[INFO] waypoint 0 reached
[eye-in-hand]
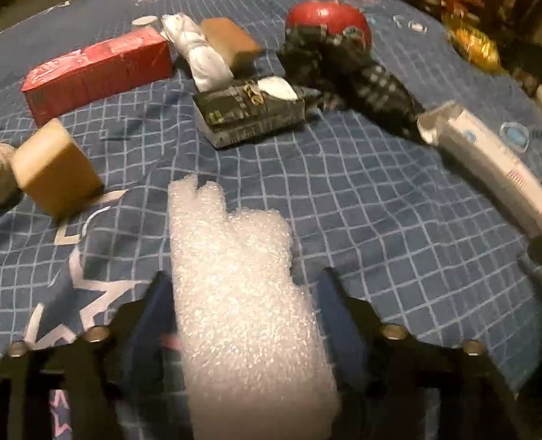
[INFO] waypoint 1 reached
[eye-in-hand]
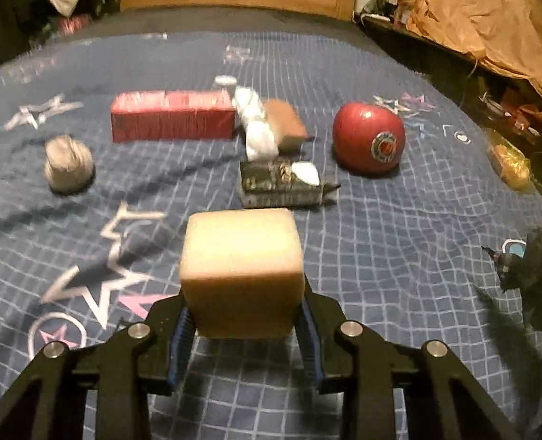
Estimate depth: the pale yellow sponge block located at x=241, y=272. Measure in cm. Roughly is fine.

9

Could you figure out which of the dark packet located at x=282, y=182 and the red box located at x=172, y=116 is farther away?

red box

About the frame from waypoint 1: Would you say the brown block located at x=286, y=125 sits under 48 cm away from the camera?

Yes

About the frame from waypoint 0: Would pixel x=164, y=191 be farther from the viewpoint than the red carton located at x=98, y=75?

No

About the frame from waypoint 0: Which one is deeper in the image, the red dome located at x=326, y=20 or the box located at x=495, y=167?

red dome

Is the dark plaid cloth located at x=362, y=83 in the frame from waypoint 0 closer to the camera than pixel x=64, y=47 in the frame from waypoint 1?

Yes

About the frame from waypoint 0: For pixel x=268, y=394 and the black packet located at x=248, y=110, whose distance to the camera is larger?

black packet located at x=248, y=110

